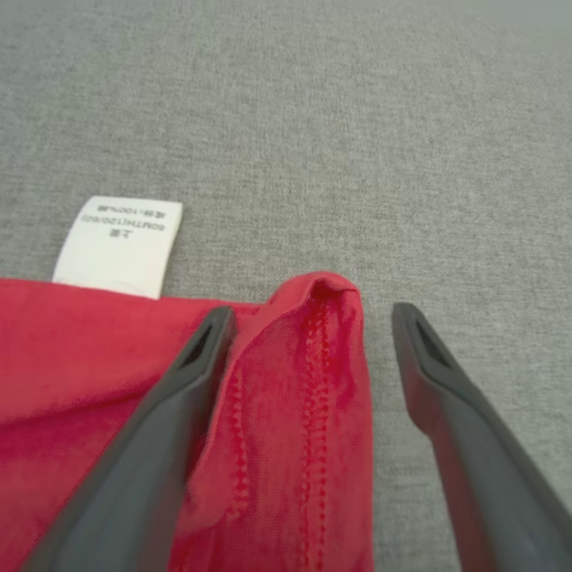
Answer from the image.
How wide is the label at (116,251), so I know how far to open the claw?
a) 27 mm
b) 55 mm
a

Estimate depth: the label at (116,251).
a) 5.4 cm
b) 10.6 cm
b

